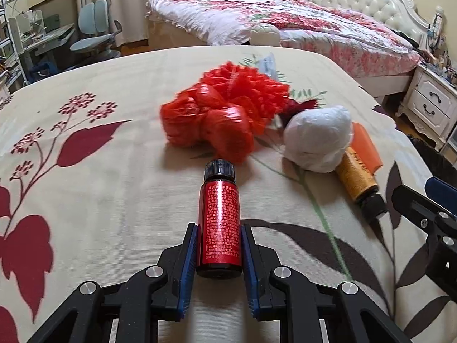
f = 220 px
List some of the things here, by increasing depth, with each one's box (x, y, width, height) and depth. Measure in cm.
- white plastic bag: [284, 106, 69, 67]; 13.5 cm
- red plastic bag: [160, 61, 129, 102]; 15.5 cm

